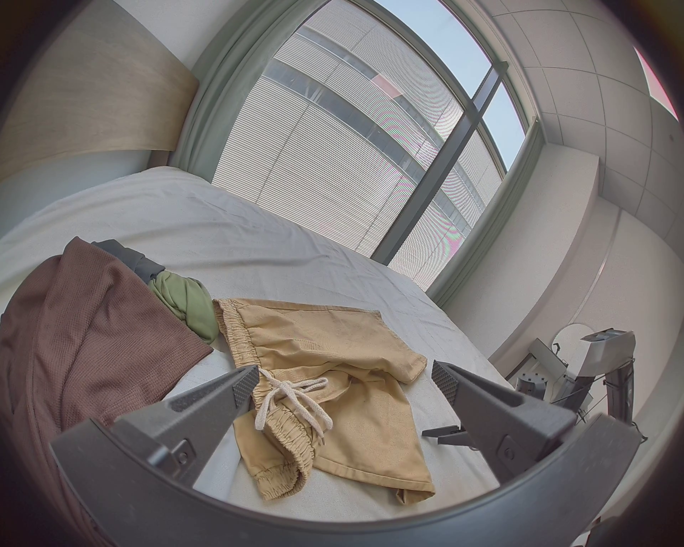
Which is the closer of the two, point <471, 247> or point <176, 319>?

point <176, 319>

Depth to point <326, 186>, please.

~115.6 cm

Camera-to-point <171, 271> range?

~25.6 cm

Is point <387, 334> nearer to the point the photo was taken from than point <255, 358>? Reply YES or NO.

NO

In this picture, how far from the camera is point <489, 187>?

~156.3 cm

how far apart point <326, 186> and point <387, 334>

~101.8 cm

